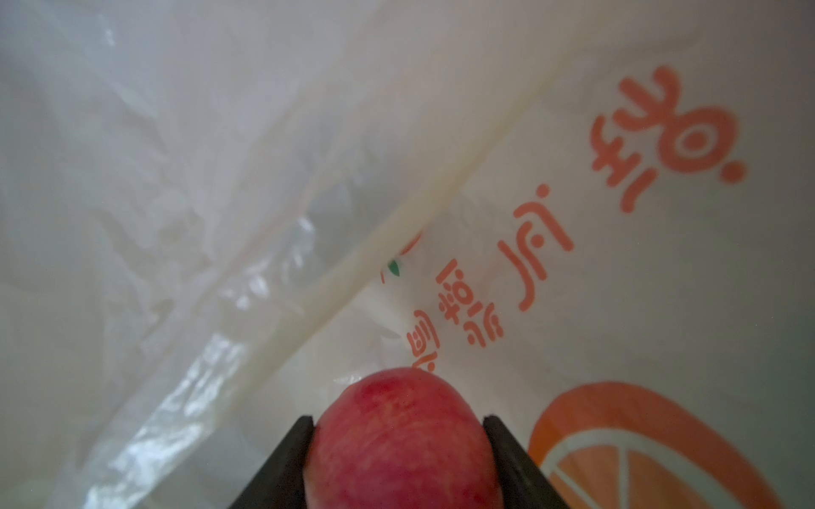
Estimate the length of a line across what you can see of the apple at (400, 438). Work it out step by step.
Actual size ≈ 4.9 cm
Edge pixels: (313, 438), (487, 438)
Size in the image = 487 − 313 = 174 px
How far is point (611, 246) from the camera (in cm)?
9.0
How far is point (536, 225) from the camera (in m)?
0.10
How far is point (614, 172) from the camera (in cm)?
8.3
